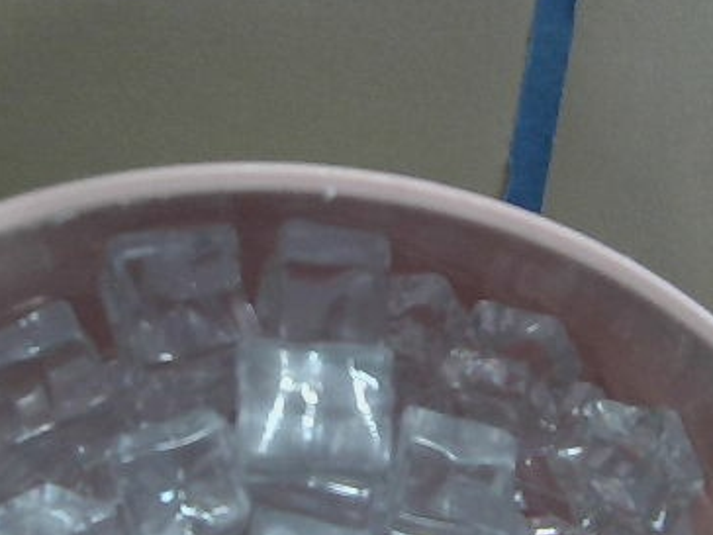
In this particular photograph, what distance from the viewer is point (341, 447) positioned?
0.489 ft

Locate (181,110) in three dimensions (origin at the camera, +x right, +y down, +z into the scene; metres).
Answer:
(-0.040, -0.035, 0.205)

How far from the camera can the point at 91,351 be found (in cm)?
16.8

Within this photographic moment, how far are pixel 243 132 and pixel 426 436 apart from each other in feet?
0.27

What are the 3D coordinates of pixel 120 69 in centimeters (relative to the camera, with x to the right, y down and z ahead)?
(-5.3, -4.4, 20.2)

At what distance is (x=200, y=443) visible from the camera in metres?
0.15

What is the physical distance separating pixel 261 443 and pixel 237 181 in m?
0.05

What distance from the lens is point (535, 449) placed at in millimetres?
169

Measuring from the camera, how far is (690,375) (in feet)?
0.45

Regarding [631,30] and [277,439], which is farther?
[631,30]

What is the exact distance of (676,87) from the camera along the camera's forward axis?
21.6 centimetres

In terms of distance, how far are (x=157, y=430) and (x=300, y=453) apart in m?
0.03

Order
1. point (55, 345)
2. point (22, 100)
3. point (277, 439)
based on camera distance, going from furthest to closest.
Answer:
point (22, 100) → point (55, 345) → point (277, 439)

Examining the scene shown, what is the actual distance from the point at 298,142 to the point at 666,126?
89mm

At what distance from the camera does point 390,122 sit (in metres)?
0.21

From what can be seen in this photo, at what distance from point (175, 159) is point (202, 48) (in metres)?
0.03

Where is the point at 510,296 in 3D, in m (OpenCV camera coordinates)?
(0.027, 0.005, 0.161)

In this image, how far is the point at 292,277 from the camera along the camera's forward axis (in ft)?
0.51

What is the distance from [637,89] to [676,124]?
1.3 cm

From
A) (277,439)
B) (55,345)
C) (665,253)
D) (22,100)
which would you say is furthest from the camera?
(665,253)

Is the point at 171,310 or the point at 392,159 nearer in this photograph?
the point at 171,310

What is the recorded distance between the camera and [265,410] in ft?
0.48

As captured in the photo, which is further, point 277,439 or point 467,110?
point 467,110
